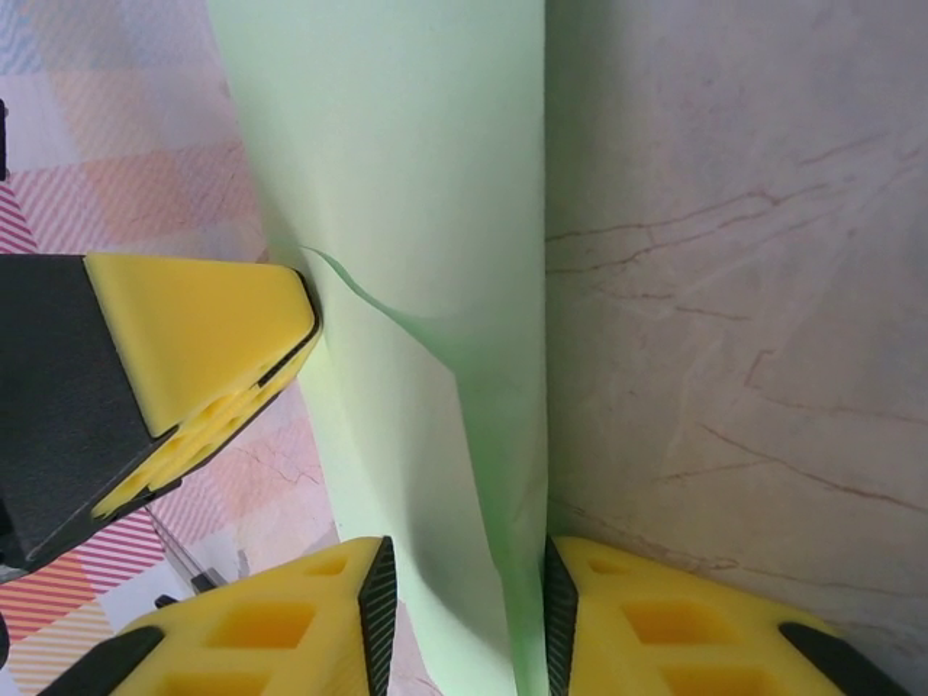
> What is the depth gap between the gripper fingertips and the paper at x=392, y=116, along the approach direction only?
The forward distance from the fingertips along the tool axis to the paper at x=392, y=116 is 15mm.
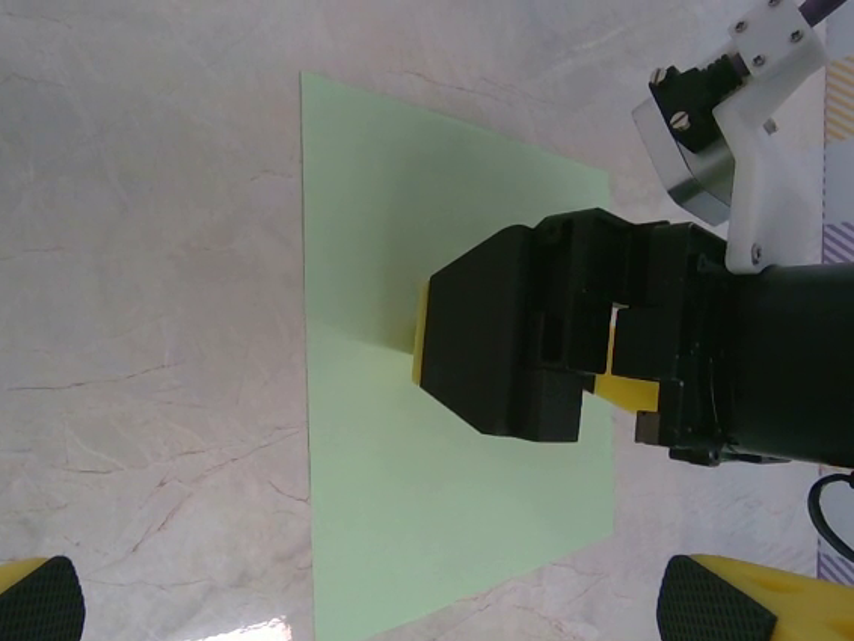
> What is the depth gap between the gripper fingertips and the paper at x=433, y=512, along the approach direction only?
The forward distance from the fingertips along the tool axis to the paper at x=433, y=512 is 117mm.
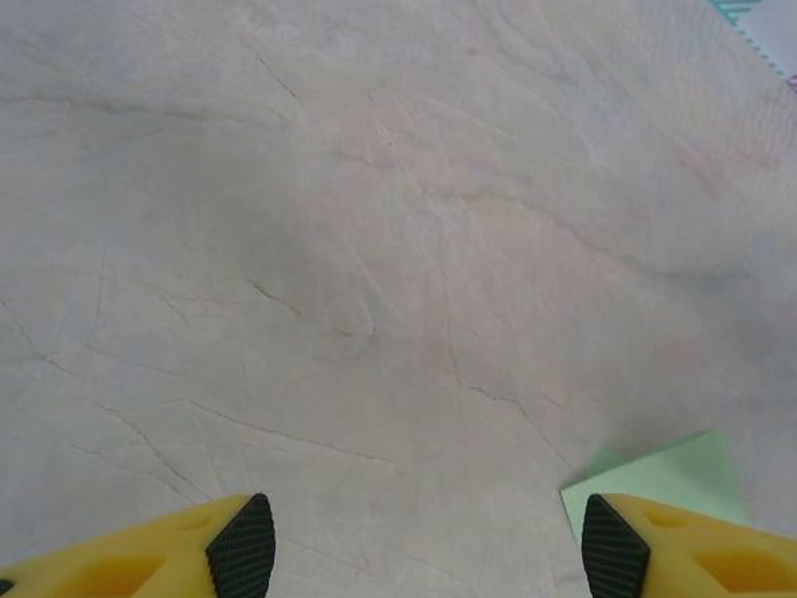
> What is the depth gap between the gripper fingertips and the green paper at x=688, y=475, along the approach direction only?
The forward distance from the fingertips along the tool axis to the green paper at x=688, y=475 is 168mm.
